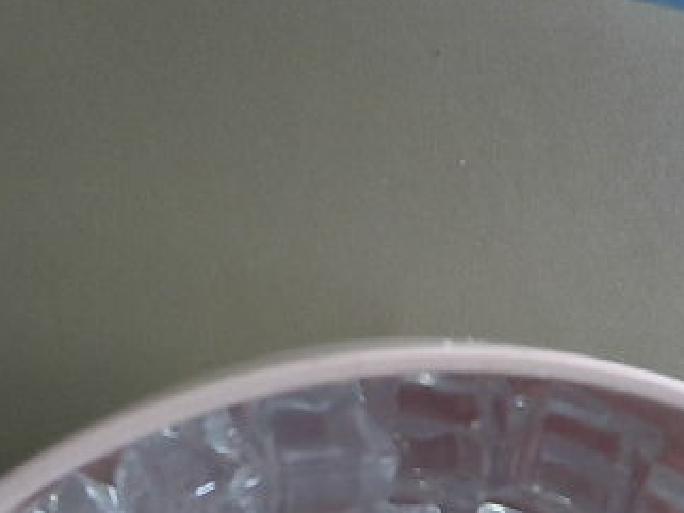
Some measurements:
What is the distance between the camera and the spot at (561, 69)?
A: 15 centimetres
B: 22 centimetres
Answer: B
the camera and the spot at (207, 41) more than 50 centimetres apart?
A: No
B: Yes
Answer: A
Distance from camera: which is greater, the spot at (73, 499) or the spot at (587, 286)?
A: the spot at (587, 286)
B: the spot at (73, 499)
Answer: A
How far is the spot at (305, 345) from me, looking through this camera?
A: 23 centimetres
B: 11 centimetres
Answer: A
